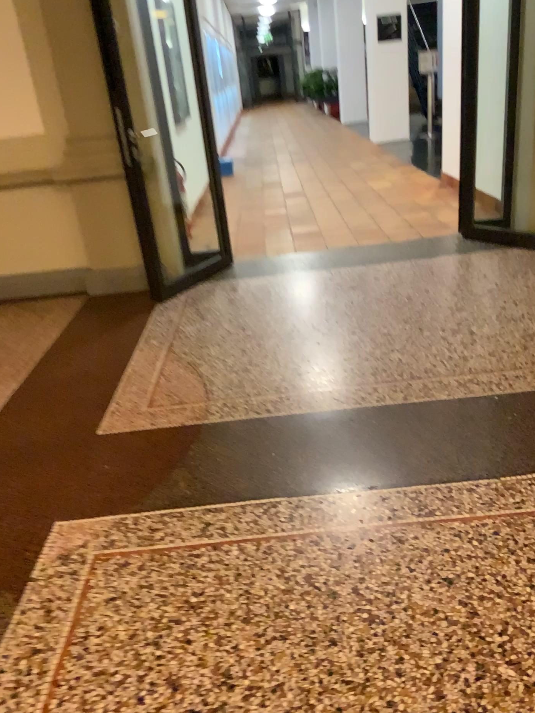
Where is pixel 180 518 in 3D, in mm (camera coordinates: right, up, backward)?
(-285, -529, -2003)

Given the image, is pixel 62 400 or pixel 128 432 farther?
pixel 62 400

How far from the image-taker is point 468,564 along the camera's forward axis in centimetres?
169

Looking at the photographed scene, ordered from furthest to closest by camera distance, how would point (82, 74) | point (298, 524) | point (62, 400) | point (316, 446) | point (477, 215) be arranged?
point (477, 215)
point (82, 74)
point (62, 400)
point (316, 446)
point (298, 524)

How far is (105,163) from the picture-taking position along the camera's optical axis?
4.12m

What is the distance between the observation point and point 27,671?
1.53 meters

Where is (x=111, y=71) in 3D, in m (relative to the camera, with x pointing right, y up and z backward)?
(-1.00, 1.83, -3.90)

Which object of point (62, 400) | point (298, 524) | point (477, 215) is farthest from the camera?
point (477, 215)

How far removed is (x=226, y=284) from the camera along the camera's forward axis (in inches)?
163

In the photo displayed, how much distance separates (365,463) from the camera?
2158 mm

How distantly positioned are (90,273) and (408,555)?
3.36 m

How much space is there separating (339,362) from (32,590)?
1.66 metres

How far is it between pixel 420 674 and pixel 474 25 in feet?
13.6

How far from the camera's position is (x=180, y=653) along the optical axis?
153cm

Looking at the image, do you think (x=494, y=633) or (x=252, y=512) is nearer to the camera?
(x=494, y=633)

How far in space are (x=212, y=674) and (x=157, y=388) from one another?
1.57 metres

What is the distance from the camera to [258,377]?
287 cm

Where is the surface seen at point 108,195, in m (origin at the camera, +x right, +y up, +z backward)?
(-1.09, 1.11, -4.18)

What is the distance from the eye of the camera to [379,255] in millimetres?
4349

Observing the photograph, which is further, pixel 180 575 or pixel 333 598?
pixel 180 575

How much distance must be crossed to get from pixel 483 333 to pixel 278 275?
5.21ft

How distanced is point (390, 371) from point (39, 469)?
1.54m

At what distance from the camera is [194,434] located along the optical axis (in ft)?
8.05
